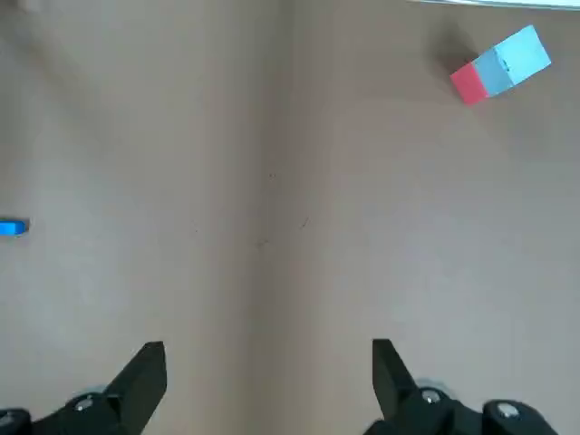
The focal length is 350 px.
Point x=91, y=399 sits 10 centimeters from the camera.
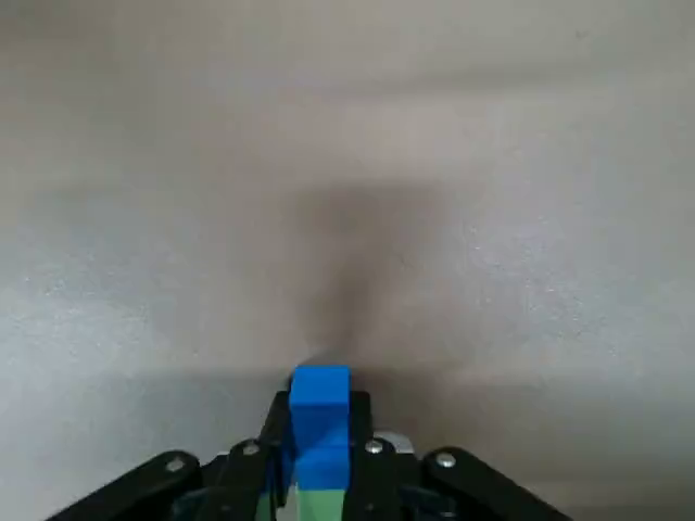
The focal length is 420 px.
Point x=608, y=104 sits 12 centimeters from the camera.
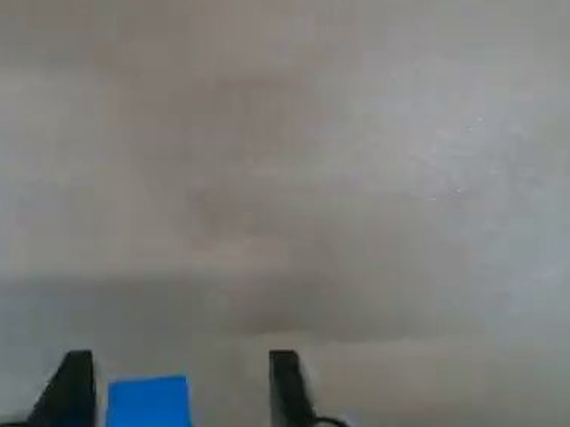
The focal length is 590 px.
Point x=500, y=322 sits 20 centimeters from the camera.
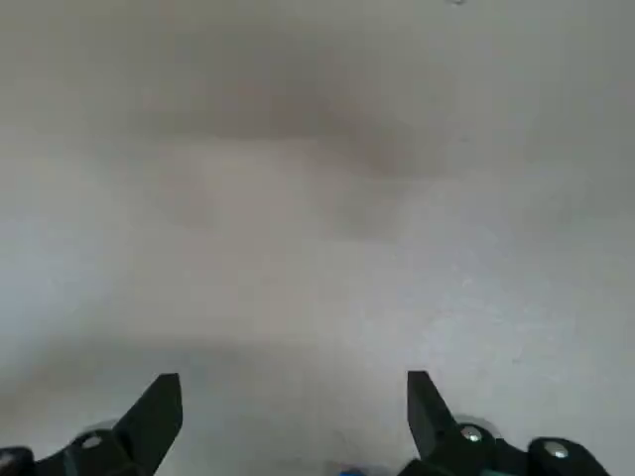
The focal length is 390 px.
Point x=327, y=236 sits 20 centimeters from the camera.
